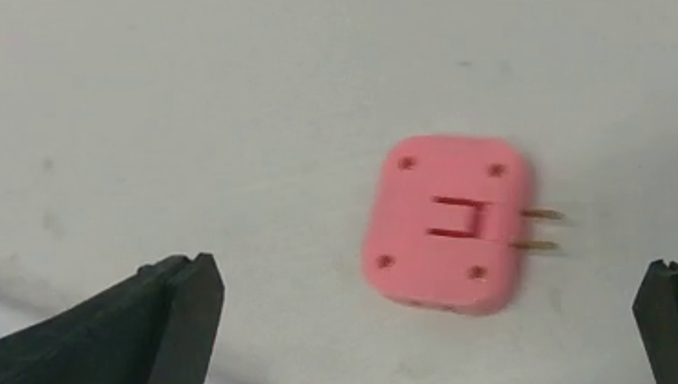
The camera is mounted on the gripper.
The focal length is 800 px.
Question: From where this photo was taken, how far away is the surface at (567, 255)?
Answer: ~28.7 cm

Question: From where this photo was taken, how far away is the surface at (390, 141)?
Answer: ~33.5 cm

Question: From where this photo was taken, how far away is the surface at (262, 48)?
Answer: ~38.0 cm

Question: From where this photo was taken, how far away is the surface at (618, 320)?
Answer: ~27.1 cm

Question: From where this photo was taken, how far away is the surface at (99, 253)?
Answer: ~37.4 cm

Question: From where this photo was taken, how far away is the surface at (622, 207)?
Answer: ~28.5 cm

